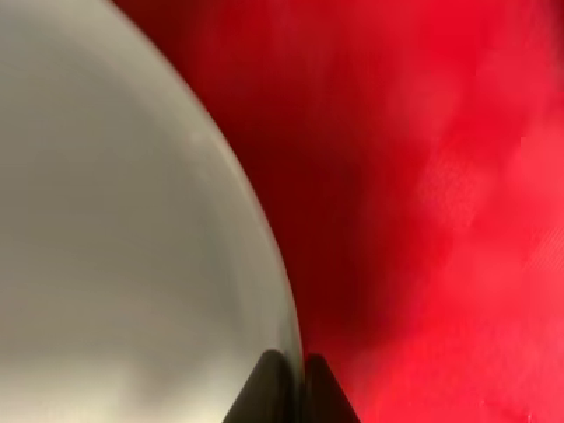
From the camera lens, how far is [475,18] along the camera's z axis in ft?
0.246

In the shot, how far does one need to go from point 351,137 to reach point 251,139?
0.069 ft

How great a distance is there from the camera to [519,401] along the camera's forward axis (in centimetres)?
9.1

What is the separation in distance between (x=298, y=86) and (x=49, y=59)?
5.5 cm

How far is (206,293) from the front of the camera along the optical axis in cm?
10.6

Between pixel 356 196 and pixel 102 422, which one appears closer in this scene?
pixel 356 196

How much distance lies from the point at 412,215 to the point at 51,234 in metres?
0.084

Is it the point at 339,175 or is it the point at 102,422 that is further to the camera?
the point at 102,422

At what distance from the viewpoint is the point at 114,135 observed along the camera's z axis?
100 mm

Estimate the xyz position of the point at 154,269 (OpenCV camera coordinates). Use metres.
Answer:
(-0.030, 0.014, 0.108)

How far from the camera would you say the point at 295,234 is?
3.84 inches

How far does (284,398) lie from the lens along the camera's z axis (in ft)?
0.254

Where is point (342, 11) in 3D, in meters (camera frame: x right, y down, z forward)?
(0.011, -0.036, 0.082)

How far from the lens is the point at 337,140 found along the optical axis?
0.292 ft

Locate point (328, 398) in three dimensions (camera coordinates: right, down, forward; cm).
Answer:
(0.7, 2.9, 7.1)

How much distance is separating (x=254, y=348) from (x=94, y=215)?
0.158 ft

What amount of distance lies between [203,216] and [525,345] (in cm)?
7.1

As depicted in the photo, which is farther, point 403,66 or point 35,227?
point 35,227

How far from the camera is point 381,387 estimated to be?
0.101m

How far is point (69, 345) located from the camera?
119 millimetres

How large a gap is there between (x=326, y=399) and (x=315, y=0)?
0.226 feet
